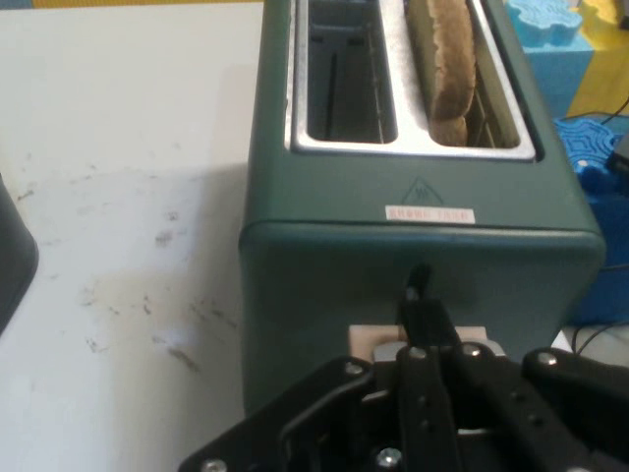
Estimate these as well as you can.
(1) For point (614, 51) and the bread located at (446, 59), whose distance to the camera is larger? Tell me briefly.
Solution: Farther: point (614, 51)
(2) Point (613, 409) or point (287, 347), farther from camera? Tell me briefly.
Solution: That would be point (287, 347).
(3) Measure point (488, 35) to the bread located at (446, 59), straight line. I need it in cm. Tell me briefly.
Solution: Roughly 7.8 cm.
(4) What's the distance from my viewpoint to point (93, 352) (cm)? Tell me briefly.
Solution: 33.5 cm or so.
